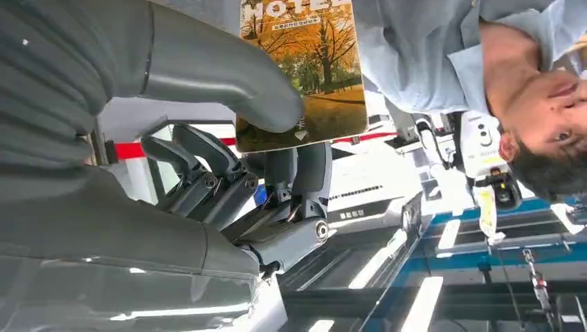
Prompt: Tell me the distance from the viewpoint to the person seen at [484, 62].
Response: 62 cm

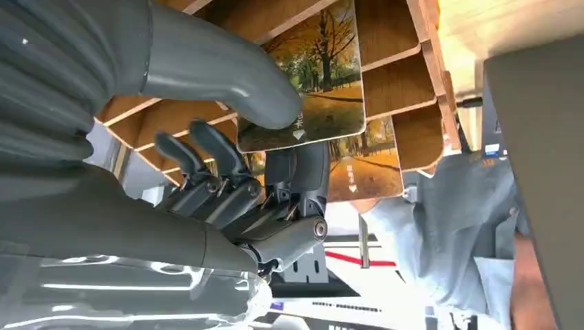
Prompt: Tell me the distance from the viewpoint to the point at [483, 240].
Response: 60 cm

